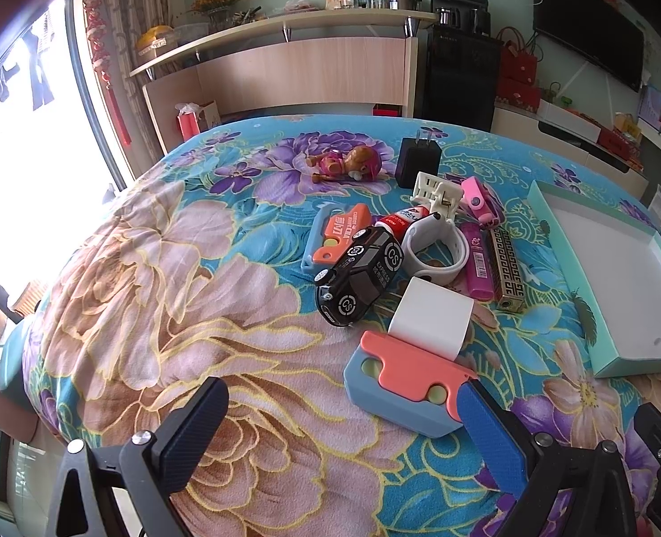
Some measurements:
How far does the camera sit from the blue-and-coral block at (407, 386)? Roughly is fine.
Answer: Roughly 12 centimeters.
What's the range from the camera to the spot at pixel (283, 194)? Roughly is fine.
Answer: It's roughly 28 centimeters from the lens.
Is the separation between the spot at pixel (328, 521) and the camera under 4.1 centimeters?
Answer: no
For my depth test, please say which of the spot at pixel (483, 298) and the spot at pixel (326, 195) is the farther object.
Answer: The spot at pixel (326, 195), I'd say.
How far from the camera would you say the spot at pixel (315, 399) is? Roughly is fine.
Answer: Estimated at 14 centimeters.
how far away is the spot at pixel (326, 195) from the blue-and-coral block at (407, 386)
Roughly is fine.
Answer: 21 centimeters or so.
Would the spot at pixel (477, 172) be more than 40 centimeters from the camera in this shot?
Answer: no
